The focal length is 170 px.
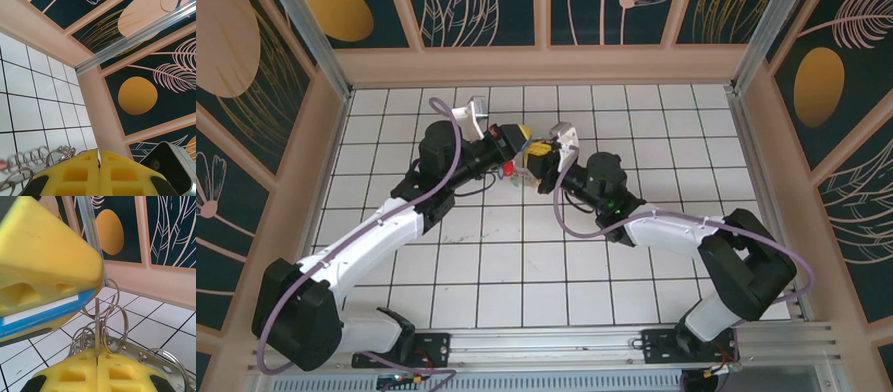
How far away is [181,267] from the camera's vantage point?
1.675ft

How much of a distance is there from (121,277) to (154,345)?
1.283ft

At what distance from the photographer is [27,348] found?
49.9 centimetres

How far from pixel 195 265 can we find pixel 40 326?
20.18 inches

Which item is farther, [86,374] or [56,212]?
[56,212]

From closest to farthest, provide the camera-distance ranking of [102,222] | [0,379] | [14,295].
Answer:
[14,295], [0,379], [102,222]

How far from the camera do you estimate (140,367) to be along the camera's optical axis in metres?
0.068

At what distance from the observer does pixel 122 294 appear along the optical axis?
2.225 feet

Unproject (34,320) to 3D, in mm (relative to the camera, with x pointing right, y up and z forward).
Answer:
(-23, -10, 60)

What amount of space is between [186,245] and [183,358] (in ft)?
1.002

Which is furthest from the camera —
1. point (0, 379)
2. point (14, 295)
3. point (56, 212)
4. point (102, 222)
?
point (102, 222)

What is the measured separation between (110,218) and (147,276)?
0.856 ft

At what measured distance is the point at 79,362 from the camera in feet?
0.238

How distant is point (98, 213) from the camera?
2.227ft

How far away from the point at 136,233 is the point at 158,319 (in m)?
0.301

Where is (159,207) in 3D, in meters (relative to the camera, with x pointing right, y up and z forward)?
(0.177, 0.248, 0.481)

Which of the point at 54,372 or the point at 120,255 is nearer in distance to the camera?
the point at 54,372

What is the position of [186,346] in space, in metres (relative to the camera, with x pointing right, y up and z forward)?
(0.203, -0.120, 0.380)

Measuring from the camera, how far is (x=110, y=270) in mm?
776

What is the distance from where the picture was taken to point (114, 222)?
63.4 centimetres

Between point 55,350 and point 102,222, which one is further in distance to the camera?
point 102,222

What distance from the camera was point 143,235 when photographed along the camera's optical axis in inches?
22.16

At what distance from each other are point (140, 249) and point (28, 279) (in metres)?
0.595
